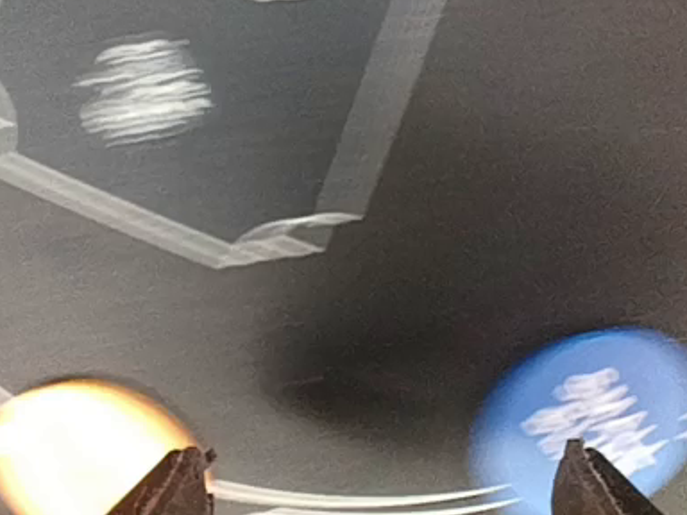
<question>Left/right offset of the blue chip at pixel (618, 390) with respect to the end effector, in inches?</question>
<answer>1.9 to the right</answer>
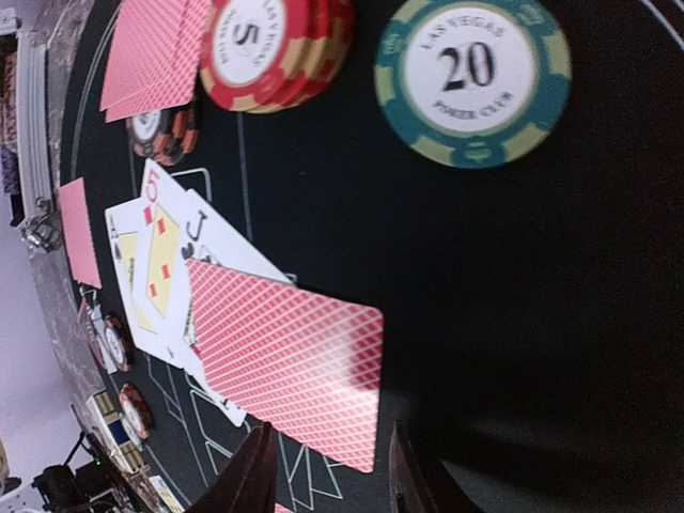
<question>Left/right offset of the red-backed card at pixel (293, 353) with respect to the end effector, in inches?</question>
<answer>0.5 to the left</answer>
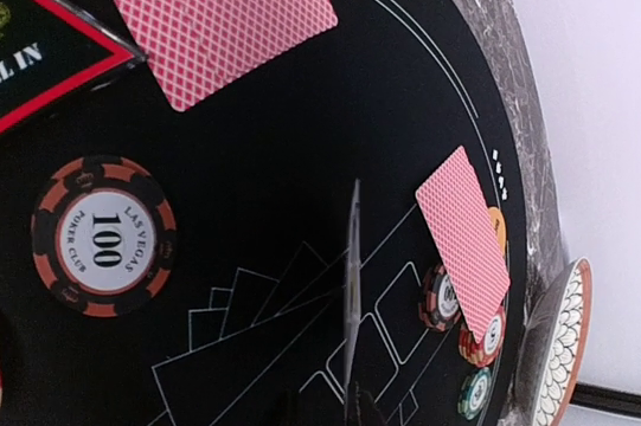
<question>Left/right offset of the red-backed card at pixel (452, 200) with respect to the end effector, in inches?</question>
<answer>2.7 to the right</answer>
